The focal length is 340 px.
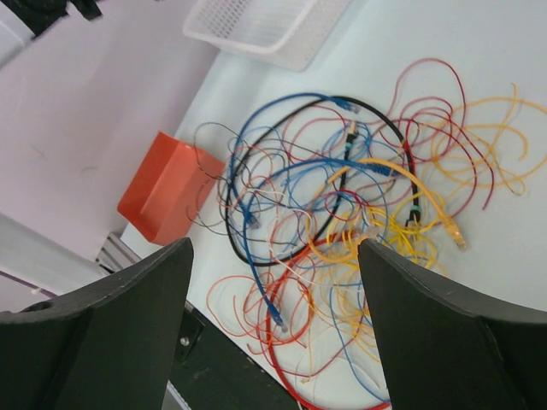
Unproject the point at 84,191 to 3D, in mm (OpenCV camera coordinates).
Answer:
(-428, -34, 734)

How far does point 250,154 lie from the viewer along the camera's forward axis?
2.029 feet

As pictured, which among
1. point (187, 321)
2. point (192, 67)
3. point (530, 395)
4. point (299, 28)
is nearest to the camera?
point (530, 395)

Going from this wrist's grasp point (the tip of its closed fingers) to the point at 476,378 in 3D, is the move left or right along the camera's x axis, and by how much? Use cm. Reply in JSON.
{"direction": "right", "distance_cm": 3.9}

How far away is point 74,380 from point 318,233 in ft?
1.399

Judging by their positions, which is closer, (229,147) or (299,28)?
(299,28)

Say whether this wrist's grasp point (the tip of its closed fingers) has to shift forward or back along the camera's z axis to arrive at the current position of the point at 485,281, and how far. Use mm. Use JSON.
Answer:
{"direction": "forward", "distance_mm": 200}

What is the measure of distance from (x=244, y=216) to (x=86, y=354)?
48.9 centimetres

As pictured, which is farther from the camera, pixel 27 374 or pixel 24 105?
pixel 24 105

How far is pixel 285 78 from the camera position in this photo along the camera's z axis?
63.9 centimetres

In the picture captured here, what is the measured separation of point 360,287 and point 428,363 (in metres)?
0.353

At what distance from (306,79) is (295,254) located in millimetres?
322

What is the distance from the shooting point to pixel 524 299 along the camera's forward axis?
0.327 m

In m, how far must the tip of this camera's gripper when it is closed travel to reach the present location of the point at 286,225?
0.371

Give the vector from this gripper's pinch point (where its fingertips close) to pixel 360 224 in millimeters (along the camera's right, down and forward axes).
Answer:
(113, 6, 300)

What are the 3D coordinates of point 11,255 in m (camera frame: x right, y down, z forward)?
(-0.315, 0.058, 0.391)

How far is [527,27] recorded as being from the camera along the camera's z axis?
1.361 ft

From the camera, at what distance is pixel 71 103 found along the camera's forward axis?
66.4cm

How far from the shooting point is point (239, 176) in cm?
61.5

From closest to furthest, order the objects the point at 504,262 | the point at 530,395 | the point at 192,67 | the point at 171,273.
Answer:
the point at 530,395
the point at 171,273
the point at 504,262
the point at 192,67

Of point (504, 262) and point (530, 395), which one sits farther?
point (504, 262)

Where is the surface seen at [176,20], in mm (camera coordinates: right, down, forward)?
(-230, -428, 756)

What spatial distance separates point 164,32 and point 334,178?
0.551 metres

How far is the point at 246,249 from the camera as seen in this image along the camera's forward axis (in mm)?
537

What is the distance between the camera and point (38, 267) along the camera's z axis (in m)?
0.415

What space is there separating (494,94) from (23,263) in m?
0.615

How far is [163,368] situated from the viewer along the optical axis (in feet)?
0.368
